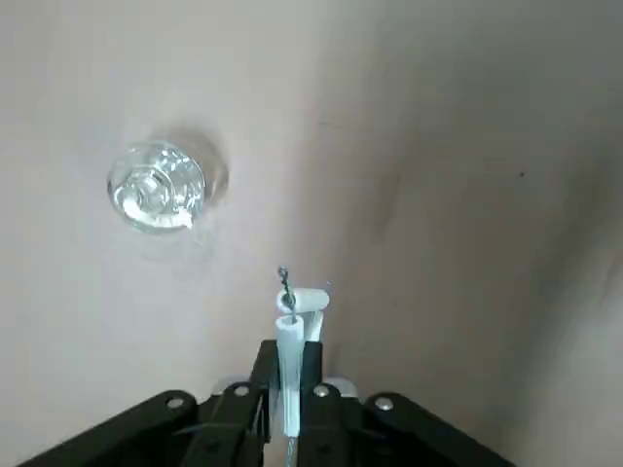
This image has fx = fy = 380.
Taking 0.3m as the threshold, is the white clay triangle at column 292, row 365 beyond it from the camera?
no
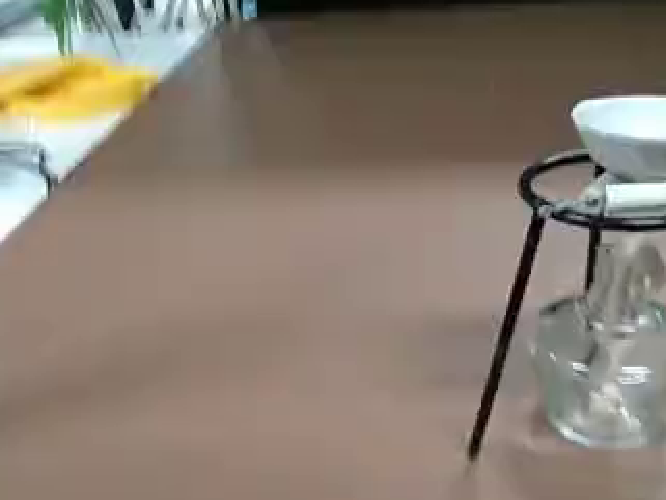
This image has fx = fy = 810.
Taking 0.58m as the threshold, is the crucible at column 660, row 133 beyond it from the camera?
no
